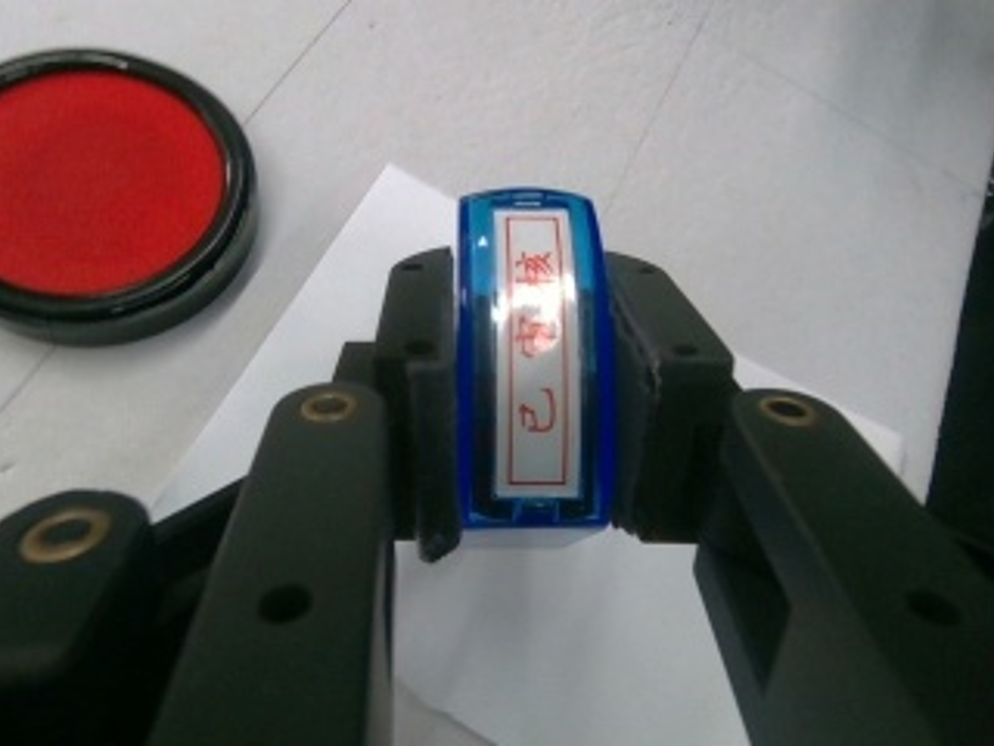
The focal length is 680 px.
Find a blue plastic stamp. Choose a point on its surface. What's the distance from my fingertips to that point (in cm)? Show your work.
Where the fingertips would meet: at (505, 343), depth: about 10.8 cm
Blue plastic stamp: at (532, 284), depth: about 10.0 cm
Ahead = object depth - fingertip depth = 10.0 - 10.8 = -0.8 cm
Right of the fingertips: about 0.4 cm
Down from the fingertips: about -0.9 cm
Distance = sqrt(ahead^2 + right^2 + down^2) = sqrt((-0.8)^2 + 0.4^2 + (-0.9)^2) = 1.3 cm
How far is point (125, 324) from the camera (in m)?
0.137
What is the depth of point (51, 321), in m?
0.133
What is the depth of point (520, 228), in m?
0.104
